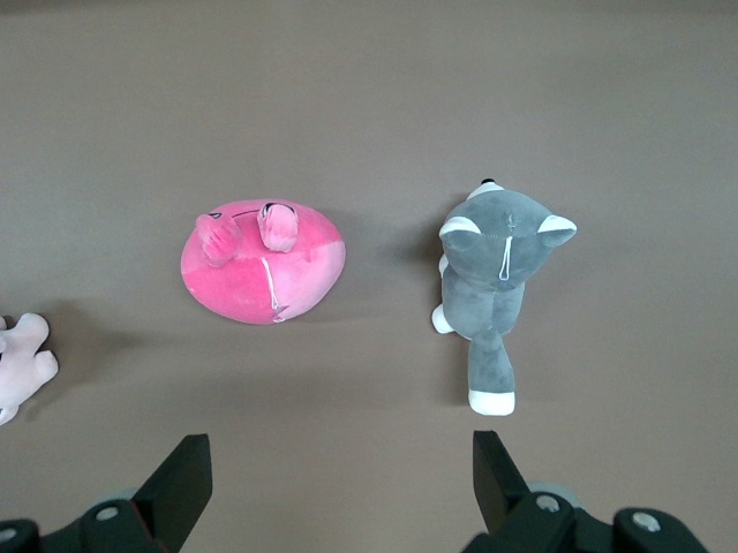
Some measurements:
The lateral and vertical move bringing the gripper in line with the pink toy seen at (262, 259) is 100 mm to the left and 44 mm up.
For the fingertips to be even with the pink toy seen at (262, 259), the arm must advance 308 mm.
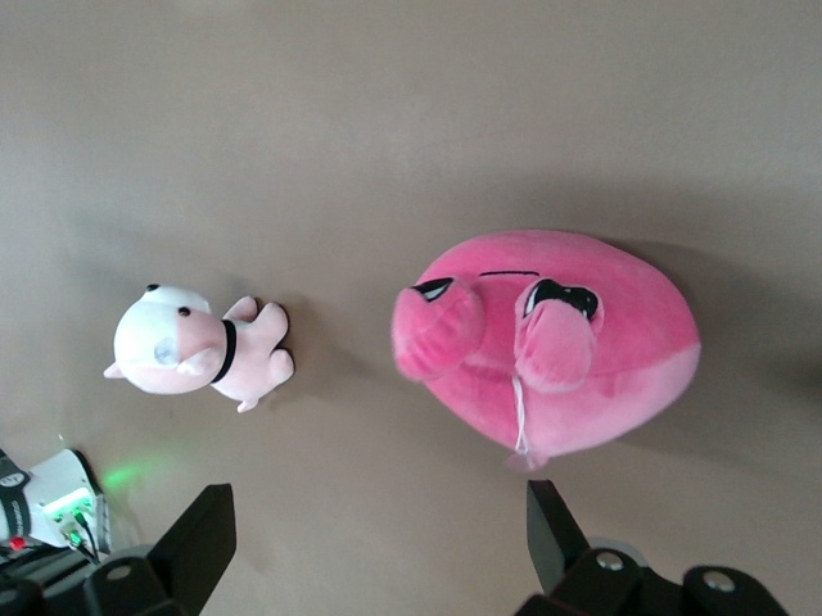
The lateral and vertical move bringing the gripper in line with the pink toy seen at (549, 336) is 72 mm to the right and 40 mm up.
For the fingertips to be even with the pink toy seen at (549, 336), the arm must advance 64 mm.
